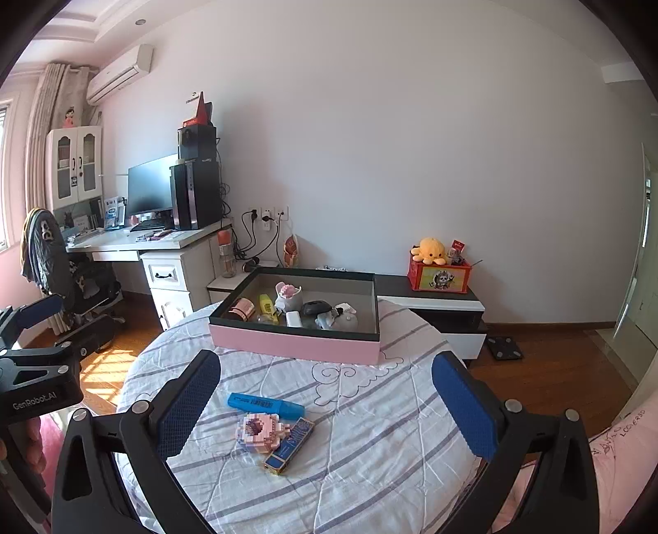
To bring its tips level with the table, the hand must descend 18.6 centimeters.
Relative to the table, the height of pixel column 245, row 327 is 4.5 centimeters.
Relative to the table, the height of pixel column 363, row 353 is 2.1 centimeters.
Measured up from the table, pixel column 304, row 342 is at 3.1 centimeters.
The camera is 27.3 centimeters above the table.
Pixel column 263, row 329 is 4.4 centimeters above the table.
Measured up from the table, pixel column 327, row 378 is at 0.0 centimeters.
